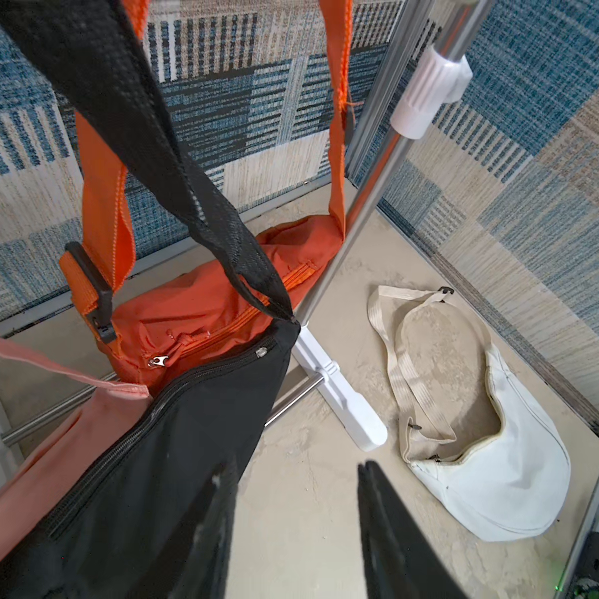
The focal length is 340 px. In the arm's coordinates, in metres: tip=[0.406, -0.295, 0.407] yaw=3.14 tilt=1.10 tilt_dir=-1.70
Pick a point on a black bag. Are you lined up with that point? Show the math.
Black bag: at (167, 466)
Spot straight below the gripper: (226, 528)
Error right in the picture: about -0.060 m
Error up in the picture: about 0.033 m
Picture right, in the arm's axes = (cos(yaw), sin(yaw)) = (cos(3.14), sin(3.14)) = (-1.000, 0.002)
Picture up, in the arm's axes = (-sin(yaw), cos(yaw)) = (-0.002, -1.000)
Move = error right * picture right + error up * picture up = -0.060 * (-1.000, 0.002) + 0.033 * (-0.002, -1.000) = (0.060, -0.033) m
New position = tip + move = (0.406, -0.295) + (0.060, -0.033) = (0.466, -0.328) m
Distance to move = sqrt(0.060^2 + (-0.033)^2) = 0.068 m
Lined up (within 0.02 m)? 0.068 >= 0.02, so no
